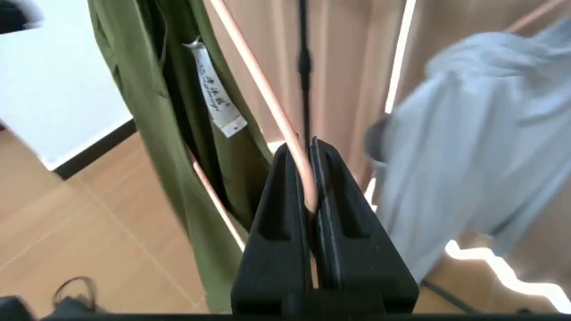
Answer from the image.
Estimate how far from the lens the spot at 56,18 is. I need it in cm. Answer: roughly 126.3 cm
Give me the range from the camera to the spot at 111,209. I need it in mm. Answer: roughly 1366 mm
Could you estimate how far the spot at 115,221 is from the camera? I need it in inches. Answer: roughly 52.2 in
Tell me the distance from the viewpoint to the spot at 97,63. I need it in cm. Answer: roughly 146.5 cm
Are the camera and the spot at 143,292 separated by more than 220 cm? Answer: no
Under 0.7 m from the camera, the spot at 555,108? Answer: yes
